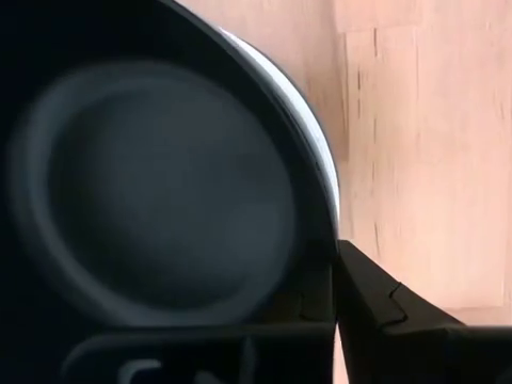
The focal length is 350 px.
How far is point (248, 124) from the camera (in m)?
0.14
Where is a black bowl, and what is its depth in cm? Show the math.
Location: (158, 192)
Edge pixels: (11, 194), (292, 194)
Size in pixels = 292 - 11 = 281 px
Actual size ≈ 12.5 cm
Distance = focal length · actual size / size in pixels = 350 · 12.5 / 281 = 15.6 cm
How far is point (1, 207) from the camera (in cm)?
15.0
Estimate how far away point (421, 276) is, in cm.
22.9
